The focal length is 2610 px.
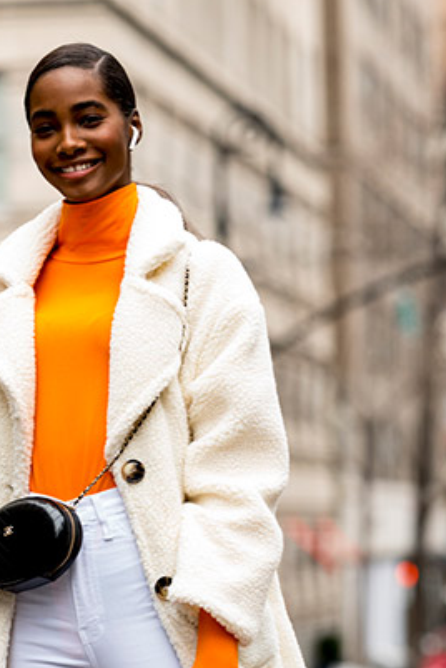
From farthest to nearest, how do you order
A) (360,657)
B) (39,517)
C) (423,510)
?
(360,657), (423,510), (39,517)

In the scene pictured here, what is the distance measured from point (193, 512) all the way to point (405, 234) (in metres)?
50.1

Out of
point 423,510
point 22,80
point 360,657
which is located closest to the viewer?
point 22,80

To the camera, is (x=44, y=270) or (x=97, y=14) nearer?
(x=44, y=270)

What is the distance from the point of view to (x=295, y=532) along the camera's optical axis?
50.7 meters

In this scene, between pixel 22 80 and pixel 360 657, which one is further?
pixel 360 657

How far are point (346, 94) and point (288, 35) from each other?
20.5 ft

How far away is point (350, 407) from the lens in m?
55.3

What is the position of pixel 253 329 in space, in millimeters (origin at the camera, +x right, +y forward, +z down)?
(54, 4626, -9)

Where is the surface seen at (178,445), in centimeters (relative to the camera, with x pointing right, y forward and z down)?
(-8, 459, 20)

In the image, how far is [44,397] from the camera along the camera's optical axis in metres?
4.63

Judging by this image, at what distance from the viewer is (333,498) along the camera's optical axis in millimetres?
57374

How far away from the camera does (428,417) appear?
46.5m

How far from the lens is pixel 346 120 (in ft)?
194

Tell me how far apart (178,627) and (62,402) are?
1.50 ft

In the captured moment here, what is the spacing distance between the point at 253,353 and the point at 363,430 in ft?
161

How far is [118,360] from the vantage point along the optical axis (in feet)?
15.0

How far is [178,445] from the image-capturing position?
15.1 ft

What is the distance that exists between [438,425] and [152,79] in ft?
64.1

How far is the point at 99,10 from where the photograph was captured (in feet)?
127

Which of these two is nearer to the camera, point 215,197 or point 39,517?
point 39,517

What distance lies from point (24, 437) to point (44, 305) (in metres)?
0.25

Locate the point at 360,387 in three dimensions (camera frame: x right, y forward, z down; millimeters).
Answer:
(2960, 56382, 1149)
